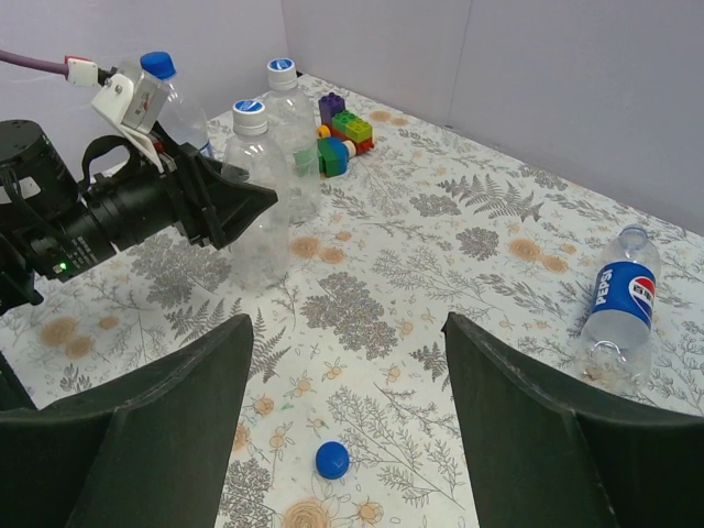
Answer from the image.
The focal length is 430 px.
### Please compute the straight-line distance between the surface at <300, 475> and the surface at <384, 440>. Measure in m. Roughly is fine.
About 0.08 m.

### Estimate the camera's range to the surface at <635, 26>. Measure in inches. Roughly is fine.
I'd estimate 20 in.

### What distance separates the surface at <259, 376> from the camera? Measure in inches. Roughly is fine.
The depth is 18 in.

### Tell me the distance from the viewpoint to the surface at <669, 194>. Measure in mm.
Its depth is about 590 mm.

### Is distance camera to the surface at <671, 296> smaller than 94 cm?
yes

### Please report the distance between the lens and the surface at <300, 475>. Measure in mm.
I'd say 383 mm.

